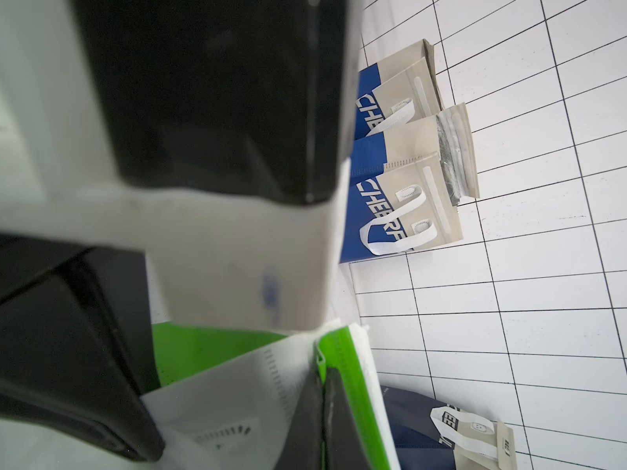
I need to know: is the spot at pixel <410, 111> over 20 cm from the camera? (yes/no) Yes.
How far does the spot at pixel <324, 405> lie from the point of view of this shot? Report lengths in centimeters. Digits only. 7.7
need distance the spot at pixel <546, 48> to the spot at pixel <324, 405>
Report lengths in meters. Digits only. 0.679
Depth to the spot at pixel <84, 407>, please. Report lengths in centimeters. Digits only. 7.9
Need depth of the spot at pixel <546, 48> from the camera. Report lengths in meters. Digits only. 0.463
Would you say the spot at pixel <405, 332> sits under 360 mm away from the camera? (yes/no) No.
